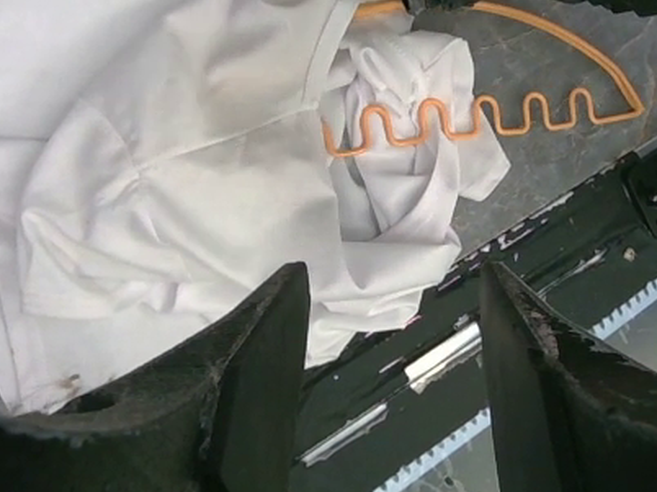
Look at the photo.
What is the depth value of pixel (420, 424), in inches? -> 19.8 in.
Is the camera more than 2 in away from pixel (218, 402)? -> Yep.
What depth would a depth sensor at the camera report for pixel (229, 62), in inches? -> 17.2 in.
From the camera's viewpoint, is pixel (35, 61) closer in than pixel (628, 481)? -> Nope.
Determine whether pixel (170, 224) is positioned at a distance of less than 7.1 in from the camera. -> Nope.
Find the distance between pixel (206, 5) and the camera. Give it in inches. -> 17.0 in.
